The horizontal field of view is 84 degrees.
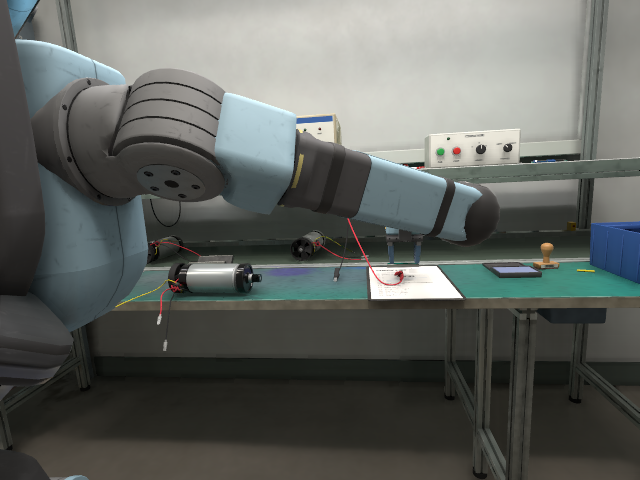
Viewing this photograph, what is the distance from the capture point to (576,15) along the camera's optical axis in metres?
1.497

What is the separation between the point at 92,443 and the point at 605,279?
1.978m

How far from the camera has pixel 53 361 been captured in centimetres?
30.1

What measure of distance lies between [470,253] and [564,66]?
0.981 metres

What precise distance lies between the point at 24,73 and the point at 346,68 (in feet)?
4.932

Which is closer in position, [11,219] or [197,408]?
[11,219]

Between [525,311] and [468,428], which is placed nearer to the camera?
[525,311]

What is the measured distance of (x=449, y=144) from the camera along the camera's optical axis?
3.748 feet

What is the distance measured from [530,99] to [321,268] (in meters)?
1.236

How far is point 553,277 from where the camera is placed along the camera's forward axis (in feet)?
3.135

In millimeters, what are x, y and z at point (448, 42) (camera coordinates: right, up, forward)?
(567, 871, 1570)

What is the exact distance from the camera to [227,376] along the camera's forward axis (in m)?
1.980

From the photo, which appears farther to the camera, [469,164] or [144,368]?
[144,368]

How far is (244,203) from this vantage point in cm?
41.7

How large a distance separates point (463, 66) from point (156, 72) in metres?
1.585

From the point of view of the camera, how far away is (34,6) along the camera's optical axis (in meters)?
0.427

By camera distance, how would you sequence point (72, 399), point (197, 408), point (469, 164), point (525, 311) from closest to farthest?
1. point (525, 311)
2. point (469, 164)
3. point (197, 408)
4. point (72, 399)

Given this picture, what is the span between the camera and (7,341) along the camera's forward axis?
0.872ft

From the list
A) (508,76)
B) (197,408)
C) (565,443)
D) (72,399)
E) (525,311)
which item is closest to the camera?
(525,311)

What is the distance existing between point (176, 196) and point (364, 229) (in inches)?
55.87

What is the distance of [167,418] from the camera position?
166.9 cm

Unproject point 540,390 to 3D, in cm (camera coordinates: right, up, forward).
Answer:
(107.5, -73.4, 173.5)

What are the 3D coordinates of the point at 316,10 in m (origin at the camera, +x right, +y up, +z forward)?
(-0.016, 1.037, 1.608)
